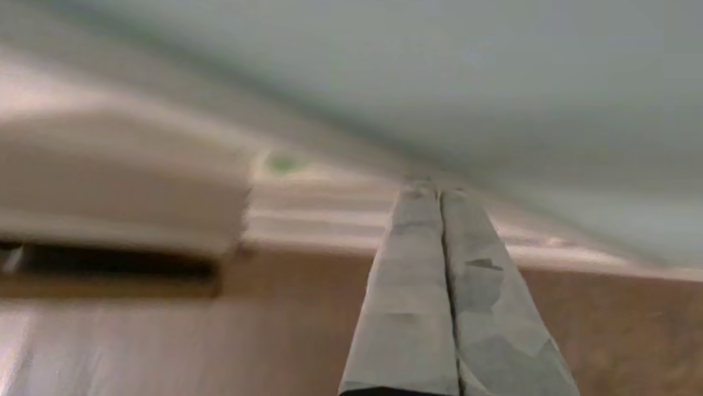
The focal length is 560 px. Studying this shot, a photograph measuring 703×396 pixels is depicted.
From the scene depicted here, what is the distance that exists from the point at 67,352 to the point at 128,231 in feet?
2.573

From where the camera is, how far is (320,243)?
37.67 inches

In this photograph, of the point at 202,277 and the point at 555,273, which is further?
the point at 202,277

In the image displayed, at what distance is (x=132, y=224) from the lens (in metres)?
0.870

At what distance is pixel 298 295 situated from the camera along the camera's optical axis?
1047 mm

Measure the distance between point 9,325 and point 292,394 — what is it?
1072 mm

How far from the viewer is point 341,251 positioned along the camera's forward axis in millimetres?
1008

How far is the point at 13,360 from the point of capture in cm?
160.5

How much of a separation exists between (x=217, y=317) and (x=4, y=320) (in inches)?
34.48

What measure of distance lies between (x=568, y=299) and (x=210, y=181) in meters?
0.614

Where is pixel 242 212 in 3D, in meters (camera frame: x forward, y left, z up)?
(1.050, 0.198, -0.029)

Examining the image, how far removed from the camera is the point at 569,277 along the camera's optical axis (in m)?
0.791

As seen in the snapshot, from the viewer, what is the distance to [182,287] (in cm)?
108.8

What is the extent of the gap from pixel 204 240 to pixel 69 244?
8.82 inches

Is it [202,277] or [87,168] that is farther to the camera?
[202,277]

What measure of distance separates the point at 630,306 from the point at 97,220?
2.498ft

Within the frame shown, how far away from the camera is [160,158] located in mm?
889

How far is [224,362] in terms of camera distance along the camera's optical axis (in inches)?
44.40

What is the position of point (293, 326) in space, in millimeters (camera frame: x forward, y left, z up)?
(1045, 106, -241)

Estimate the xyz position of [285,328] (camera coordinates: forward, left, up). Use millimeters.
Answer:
(1054, 122, -247)
